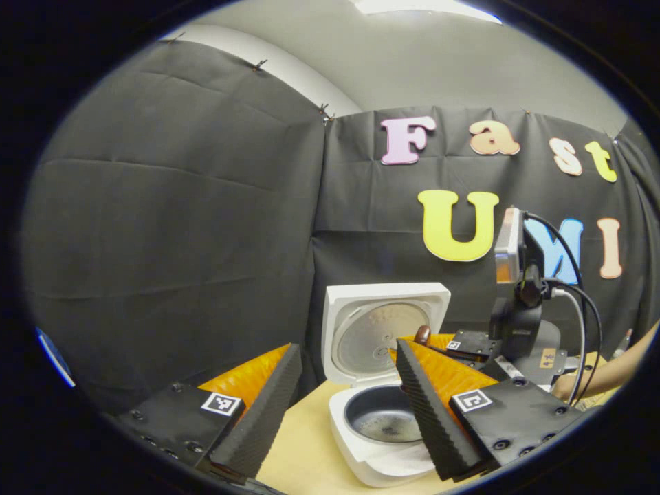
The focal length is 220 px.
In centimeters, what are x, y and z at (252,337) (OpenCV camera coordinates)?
(-27.7, 35.6, 68.3)

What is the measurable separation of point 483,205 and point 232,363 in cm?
105.8

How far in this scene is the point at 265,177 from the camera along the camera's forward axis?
741 mm

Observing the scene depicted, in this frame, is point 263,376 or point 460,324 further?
point 460,324

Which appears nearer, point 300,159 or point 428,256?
point 428,256

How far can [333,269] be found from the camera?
2.993 ft

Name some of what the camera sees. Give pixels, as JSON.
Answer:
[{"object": "white rice cooker", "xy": [377, 454]}]

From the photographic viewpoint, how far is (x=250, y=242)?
0.698m

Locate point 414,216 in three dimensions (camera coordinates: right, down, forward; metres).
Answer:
(0.305, -0.131, 0.752)

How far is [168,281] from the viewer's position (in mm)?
463

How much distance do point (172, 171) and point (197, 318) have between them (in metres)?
0.473

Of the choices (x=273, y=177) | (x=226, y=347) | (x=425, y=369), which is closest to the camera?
(x=425, y=369)

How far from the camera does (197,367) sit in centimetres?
49.2

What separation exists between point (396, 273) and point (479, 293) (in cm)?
32.0

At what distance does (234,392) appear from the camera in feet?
0.245

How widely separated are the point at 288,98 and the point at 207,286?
0.954 metres

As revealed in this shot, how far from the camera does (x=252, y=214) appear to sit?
705mm

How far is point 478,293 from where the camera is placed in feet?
2.021
